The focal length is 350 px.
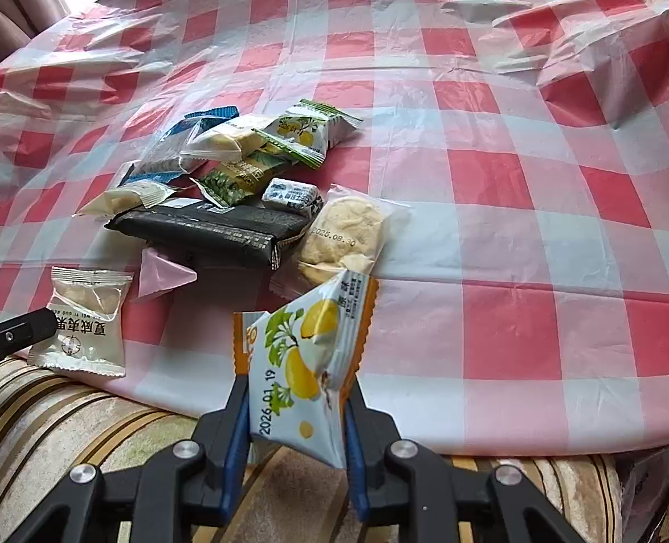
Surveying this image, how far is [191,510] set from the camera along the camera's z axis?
6.1 cm

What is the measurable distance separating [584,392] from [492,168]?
0.522 feet

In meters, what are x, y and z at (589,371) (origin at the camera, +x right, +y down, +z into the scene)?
(0.138, 0.049, 0.145)

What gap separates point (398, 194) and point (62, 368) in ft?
0.801

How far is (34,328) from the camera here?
0.476ft

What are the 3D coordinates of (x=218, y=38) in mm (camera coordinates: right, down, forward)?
(-153, -337, 401)

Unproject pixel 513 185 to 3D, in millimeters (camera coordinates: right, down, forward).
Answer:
(124, -61, 216)

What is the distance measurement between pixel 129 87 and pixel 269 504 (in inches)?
21.26

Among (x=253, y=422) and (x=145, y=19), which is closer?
(x=253, y=422)

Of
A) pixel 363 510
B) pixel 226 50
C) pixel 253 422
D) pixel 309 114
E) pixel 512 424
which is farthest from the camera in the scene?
pixel 226 50

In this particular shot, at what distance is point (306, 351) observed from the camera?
10.2 centimetres

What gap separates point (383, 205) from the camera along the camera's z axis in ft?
0.659

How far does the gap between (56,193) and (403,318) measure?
391 mm

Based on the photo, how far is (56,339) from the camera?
16.7 cm

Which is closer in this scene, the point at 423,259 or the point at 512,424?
the point at 512,424

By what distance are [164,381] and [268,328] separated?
10.1 centimetres

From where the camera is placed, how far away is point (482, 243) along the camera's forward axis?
7.69 inches

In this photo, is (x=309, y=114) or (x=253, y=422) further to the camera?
(x=309, y=114)

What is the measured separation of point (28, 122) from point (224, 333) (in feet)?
1.556

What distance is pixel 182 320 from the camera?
0.638ft

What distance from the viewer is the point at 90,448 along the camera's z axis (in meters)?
0.114

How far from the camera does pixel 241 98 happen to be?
322 millimetres

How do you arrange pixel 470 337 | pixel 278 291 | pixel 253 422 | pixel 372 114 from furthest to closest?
1. pixel 372 114
2. pixel 278 291
3. pixel 470 337
4. pixel 253 422
